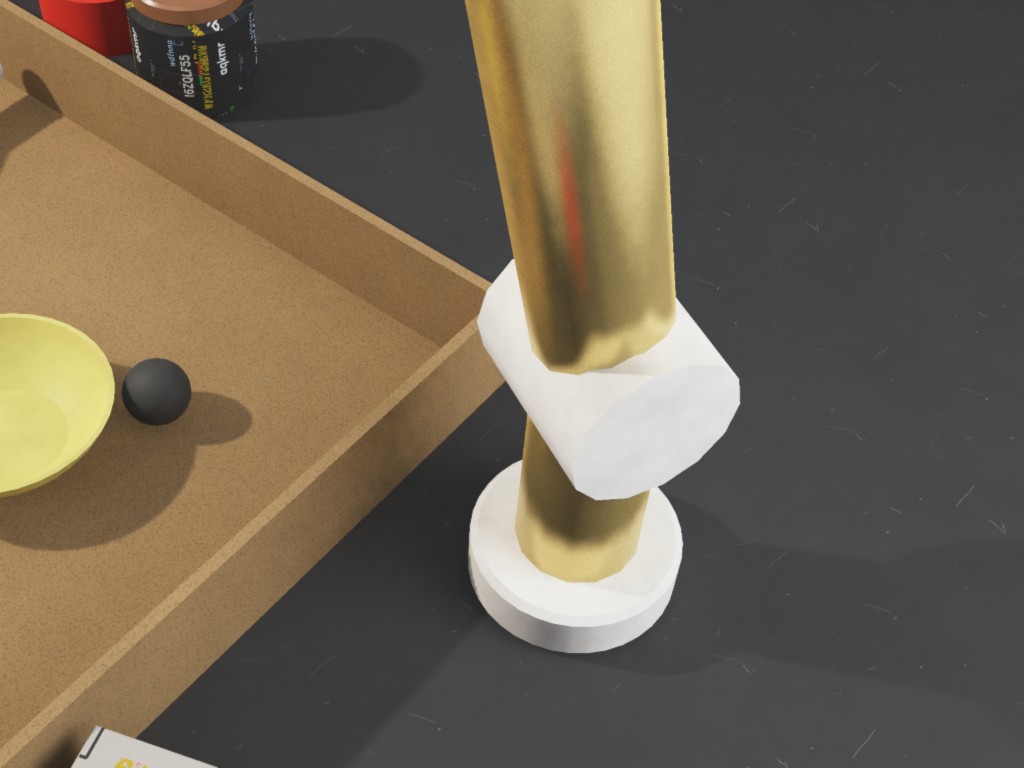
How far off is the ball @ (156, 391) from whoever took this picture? 83.6 cm
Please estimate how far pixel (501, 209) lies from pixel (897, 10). 41.9 cm
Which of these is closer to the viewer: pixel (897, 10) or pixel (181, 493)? pixel (181, 493)
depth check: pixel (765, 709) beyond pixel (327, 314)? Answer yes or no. no
